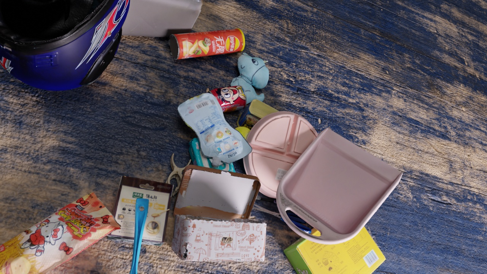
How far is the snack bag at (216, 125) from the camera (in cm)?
84.6
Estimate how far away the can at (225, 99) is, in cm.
94.0
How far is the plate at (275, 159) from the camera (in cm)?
89.9
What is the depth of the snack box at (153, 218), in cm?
73.7
